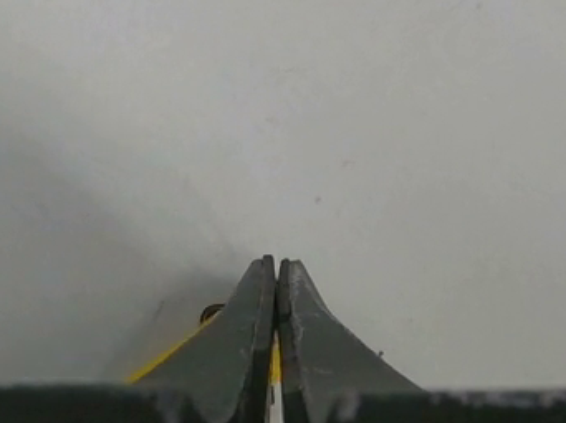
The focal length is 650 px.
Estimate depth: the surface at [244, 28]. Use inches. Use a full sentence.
The distance between the camera and the surface at [244, 28] comes out to 7.2 inches.
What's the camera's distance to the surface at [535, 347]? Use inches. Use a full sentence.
Seen from the camera, the surface at [535, 347] lies at a depth of 7.9 inches.
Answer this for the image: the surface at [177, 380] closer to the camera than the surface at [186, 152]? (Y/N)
Y
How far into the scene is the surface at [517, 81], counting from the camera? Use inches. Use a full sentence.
The camera sees the surface at [517, 81] at a depth of 8.5 inches.
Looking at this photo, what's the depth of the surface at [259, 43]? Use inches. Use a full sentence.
From the viewpoint of this photo, the surface at [259, 43] is 7.2 inches away.
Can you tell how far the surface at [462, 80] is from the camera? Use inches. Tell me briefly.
The depth at the surface at [462, 80] is 8.2 inches.
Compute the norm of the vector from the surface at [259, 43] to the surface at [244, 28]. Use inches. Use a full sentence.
The straight-line distance between the surface at [259, 43] and the surface at [244, 28] is 0.2 inches.
